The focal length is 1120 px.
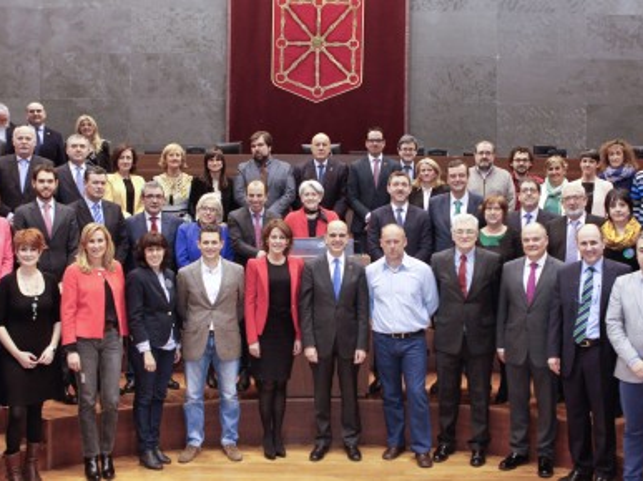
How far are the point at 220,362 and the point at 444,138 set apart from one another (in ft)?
19.9

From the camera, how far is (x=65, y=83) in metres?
11.9

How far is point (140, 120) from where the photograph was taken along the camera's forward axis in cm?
1196

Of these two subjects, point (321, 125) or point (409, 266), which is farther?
point (321, 125)

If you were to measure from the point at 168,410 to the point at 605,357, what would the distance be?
8.83ft

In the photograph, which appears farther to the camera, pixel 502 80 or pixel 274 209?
pixel 502 80

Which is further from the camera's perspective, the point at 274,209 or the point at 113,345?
the point at 274,209

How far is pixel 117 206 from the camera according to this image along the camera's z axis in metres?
6.96

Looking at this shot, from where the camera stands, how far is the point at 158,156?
1020 cm

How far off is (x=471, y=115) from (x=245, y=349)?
233 inches

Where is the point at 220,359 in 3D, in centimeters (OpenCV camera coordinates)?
(-60, 70, 659)

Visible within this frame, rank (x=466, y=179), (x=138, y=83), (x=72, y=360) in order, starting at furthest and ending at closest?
(x=138, y=83)
(x=466, y=179)
(x=72, y=360)

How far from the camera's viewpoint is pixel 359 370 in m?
7.22

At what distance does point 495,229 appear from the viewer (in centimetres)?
682

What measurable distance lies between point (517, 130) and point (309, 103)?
226 cm

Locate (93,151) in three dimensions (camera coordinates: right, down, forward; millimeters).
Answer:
(-1676, -655, 8272)

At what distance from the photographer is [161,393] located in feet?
21.4

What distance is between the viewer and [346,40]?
39.4 ft

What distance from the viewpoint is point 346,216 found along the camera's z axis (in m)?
9.10

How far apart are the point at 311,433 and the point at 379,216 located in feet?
4.78

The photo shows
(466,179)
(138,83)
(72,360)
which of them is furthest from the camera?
(138,83)

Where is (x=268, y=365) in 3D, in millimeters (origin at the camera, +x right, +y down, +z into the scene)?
(-317, 749, 6694)

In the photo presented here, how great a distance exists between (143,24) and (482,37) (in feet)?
11.9
